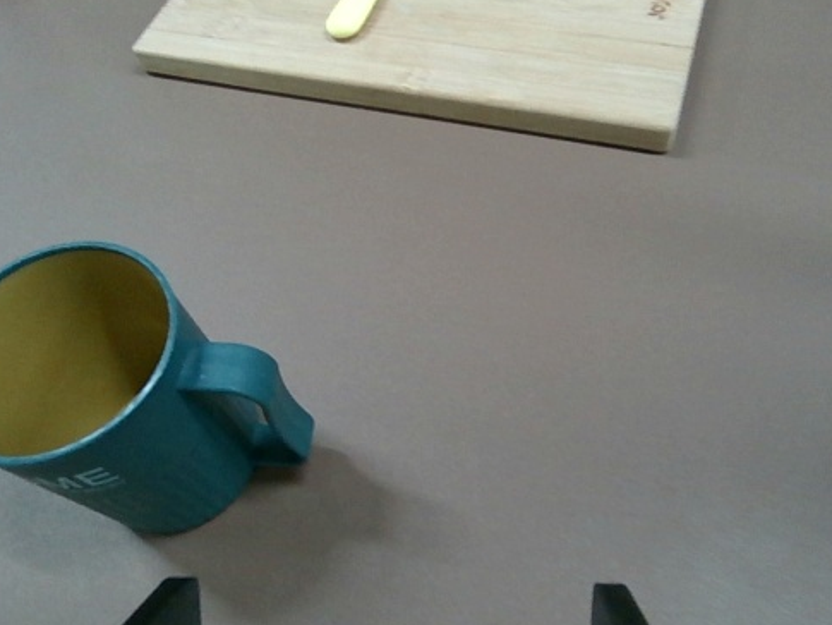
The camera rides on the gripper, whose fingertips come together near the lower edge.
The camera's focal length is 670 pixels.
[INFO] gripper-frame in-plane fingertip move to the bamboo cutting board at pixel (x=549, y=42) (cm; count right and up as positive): (7.3, 22.8)
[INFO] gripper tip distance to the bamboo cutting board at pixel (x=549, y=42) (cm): 33.4
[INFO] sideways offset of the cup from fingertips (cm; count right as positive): -13.9
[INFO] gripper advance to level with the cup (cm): 11.0
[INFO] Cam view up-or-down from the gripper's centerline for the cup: up
